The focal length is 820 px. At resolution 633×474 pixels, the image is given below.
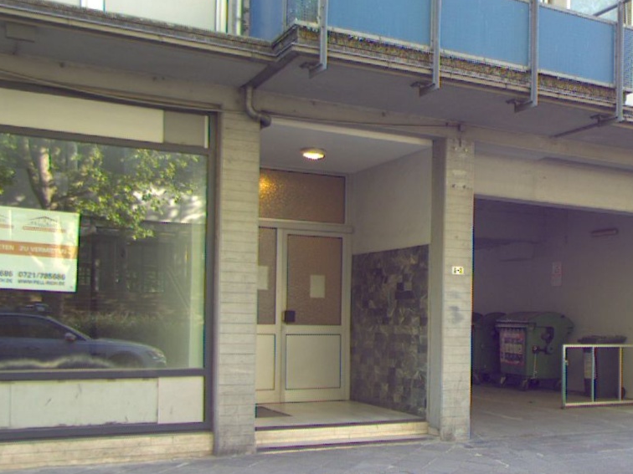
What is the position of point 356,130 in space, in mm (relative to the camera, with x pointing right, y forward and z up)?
(471, 9374, 1138)

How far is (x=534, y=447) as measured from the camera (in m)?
8.64

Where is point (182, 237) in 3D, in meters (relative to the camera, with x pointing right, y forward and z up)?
(-1.38, 9.08, -0.02)

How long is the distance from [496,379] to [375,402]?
579cm

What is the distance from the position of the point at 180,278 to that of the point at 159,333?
4.07 feet

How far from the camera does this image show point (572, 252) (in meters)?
15.3

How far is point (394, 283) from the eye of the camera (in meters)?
10.1

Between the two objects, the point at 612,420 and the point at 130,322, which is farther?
the point at 130,322

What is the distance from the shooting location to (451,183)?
9434 millimetres

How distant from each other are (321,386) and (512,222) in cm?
633

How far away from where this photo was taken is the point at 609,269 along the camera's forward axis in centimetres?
1423

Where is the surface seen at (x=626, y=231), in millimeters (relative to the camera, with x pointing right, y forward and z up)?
(5437, 13906, 108)

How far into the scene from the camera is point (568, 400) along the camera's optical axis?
1214 cm

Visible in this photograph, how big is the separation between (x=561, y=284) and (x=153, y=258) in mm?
8465

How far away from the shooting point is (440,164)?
9519mm

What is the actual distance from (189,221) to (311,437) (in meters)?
2.58

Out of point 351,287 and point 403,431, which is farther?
point 351,287

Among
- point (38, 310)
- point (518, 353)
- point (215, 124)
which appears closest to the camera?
point (215, 124)

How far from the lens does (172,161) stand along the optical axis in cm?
933

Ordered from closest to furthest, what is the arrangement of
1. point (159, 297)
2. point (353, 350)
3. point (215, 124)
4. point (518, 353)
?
1. point (215, 124)
2. point (159, 297)
3. point (353, 350)
4. point (518, 353)

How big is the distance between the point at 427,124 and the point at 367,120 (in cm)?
73

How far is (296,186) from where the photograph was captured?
11.4 meters

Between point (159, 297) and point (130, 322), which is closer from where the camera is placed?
point (159, 297)
